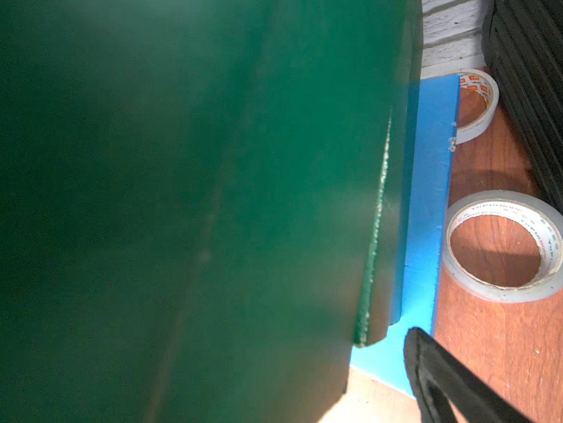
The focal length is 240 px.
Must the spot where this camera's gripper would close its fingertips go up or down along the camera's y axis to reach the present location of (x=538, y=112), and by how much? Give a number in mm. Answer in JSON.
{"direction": "up", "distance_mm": 131}

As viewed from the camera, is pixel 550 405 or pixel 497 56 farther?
pixel 497 56

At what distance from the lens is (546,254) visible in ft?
0.682

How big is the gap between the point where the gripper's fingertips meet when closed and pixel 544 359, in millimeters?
267

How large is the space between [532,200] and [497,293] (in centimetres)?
8.6

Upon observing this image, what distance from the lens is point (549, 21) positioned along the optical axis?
0.163 meters

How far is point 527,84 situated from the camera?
206 millimetres

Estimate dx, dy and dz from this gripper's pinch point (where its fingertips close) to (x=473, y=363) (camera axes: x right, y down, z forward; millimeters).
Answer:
(187, 91, 133)

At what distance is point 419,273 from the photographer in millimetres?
180

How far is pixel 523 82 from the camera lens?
0.212 metres

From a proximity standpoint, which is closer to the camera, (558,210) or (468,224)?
(558,210)

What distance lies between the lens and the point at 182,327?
0.167 feet

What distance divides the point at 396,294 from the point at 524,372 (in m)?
0.168

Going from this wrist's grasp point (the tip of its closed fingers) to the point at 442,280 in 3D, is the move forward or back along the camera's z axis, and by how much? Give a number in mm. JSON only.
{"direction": "forward", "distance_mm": 166}

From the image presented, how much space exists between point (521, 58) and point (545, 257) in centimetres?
17.4

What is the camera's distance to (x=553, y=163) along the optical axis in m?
0.195

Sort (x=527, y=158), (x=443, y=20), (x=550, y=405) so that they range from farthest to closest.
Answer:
(x=443, y=20)
(x=527, y=158)
(x=550, y=405)

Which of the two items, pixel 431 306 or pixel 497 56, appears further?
pixel 497 56

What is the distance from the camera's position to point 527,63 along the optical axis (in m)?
0.199

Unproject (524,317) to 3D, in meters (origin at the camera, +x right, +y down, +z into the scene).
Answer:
(0.234, 0.095, 0.218)

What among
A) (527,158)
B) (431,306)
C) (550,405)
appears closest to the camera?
(431,306)

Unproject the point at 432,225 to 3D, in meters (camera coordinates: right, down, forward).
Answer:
(0.121, 0.010, 0.184)

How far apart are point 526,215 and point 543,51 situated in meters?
0.131

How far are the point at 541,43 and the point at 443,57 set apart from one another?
0.178 m

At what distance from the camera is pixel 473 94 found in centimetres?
29.6

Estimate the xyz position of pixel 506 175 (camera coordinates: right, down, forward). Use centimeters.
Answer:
(25.4, -3.7, 25.4)

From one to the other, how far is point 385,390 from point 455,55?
41.7 centimetres
